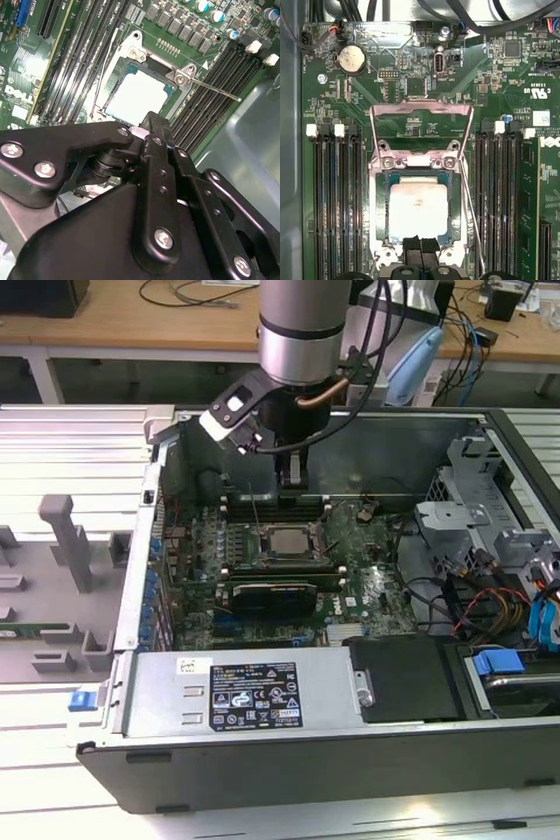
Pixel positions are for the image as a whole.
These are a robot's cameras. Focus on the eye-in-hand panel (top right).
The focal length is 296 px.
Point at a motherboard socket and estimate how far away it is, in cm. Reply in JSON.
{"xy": [382, 212], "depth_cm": 22.9}
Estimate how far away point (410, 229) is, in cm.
22.0
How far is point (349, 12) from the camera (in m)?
0.238
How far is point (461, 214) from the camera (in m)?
0.228
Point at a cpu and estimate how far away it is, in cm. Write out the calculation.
Location: (419, 208)
Endpoints: (388, 209), (448, 209)
Size in pixels = 448 - 388 = 60 px
True size ≈ 4.5 cm
Depth = focal length * true size / size in pixels = 296 * 4.5 / 60 = 22.2 cm
